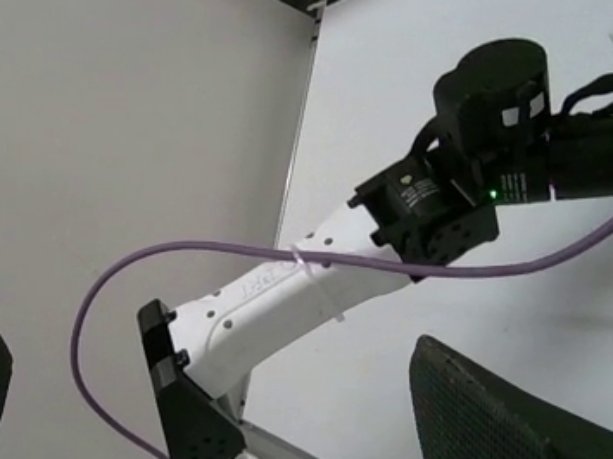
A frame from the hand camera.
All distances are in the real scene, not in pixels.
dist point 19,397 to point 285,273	60.3 cm
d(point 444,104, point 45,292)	68.3 cm
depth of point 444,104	46.6 cm
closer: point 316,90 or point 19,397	point 19,397
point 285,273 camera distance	50.3 cm
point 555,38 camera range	71.3 cm
